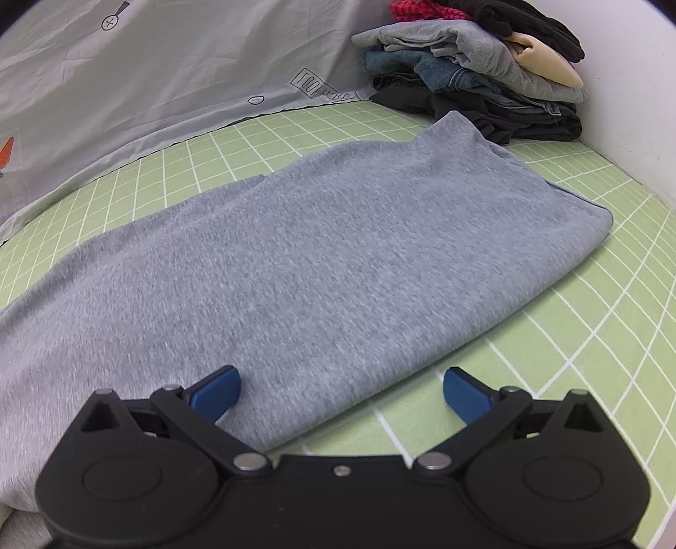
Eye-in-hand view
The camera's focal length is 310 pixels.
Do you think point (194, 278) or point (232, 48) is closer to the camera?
point (194, 278)
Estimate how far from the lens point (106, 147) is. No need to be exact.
358 mm
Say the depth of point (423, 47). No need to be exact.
314 mm
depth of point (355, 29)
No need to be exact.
380 mm
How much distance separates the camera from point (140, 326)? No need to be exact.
164 mm
